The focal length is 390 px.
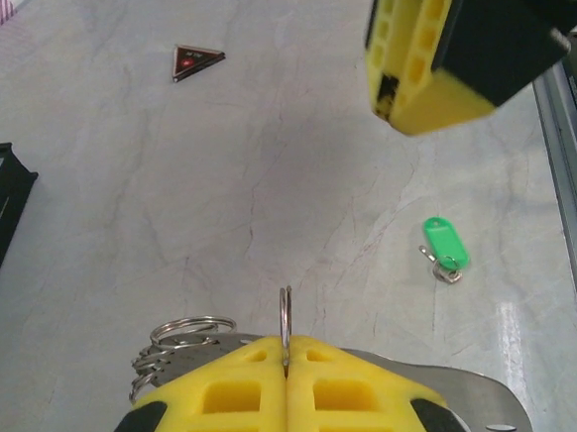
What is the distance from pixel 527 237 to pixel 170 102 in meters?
0.364

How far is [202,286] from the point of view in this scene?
29.1 centimetres

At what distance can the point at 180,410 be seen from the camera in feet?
0.202

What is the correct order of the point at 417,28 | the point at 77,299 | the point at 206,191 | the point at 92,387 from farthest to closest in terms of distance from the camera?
the point at 206,191
the point at 77,299
the point at 92,387
the point at 417,28

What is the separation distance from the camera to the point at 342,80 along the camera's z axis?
422 millimetres

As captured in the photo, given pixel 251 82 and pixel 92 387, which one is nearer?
pixel 92 387

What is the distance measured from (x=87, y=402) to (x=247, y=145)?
0.244 metres

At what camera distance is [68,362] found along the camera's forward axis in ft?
0.868

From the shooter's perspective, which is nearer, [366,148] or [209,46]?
[366,148]

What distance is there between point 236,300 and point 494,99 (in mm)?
206

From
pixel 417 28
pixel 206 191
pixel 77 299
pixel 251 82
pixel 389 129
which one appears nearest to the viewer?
pixel 417 28

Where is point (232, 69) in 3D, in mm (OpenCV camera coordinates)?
(-65, -170, 449)

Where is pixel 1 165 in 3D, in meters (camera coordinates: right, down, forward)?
(-0.244, -0.043, 0.324)

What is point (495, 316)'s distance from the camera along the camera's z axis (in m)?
0.262

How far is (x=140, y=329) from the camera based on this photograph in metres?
0.274

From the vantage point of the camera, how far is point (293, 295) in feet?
0.923

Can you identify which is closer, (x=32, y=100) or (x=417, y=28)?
(x=417, y=28)

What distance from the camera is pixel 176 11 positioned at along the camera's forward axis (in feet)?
1.782

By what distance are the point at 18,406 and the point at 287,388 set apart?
27.0 centimetres

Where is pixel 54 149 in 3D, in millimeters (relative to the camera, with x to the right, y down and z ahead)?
(-240, -69, 392)

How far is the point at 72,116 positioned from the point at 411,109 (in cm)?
39.3

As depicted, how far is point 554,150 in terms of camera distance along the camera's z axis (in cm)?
34.3
